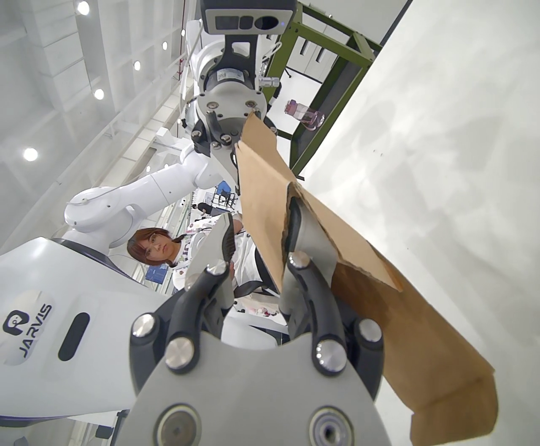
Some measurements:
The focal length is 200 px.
**Question:** How far off is the point at <112, 58> from the point at <238, 186>?
A) 2303.2 inches
B) 484.5 inches
C) 222.2 inches
D) 1056.3 inches
**Answer:** C

**Question:** Could you work out the distance between the point at <330, 245> and the point at <295, 61>?
A) 34.0 inches
B) 56.3 inches
**Answer:** B

**Question:** Given 20 inches, is the point at <295, 61> nearer the camera than that?
A) No
B) Yes
**Answer:** A

**Question:** What is the true 3D distance from the point at <101, 142> to the point at <84, 39>?
A) 76.3 inches
B) 50.3 inches
**Answer:** A

**Question:** How far does the point at <391, 22> lie from the point of view of this shot?
A) 38.5 inches
B) 80.1 inches
**Answer:** A

